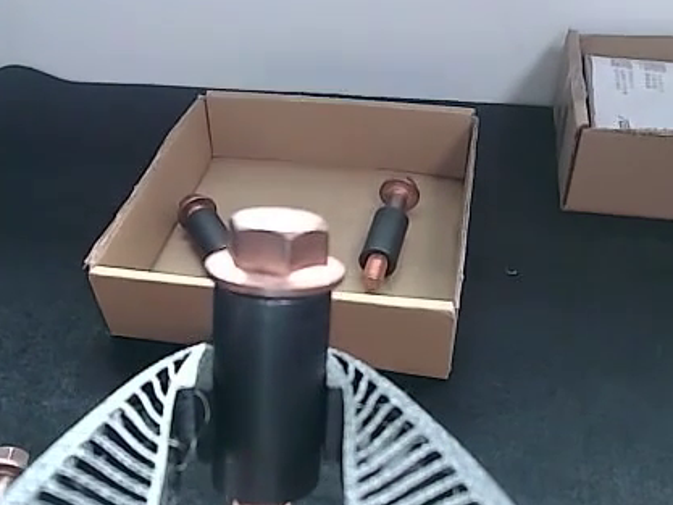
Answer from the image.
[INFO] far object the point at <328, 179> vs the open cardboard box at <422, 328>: point at <328, 179>
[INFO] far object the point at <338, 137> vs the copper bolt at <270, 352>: point at <338, 137>
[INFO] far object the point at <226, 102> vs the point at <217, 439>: point at <226, 102>
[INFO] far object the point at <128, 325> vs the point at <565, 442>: point at <128, 325>
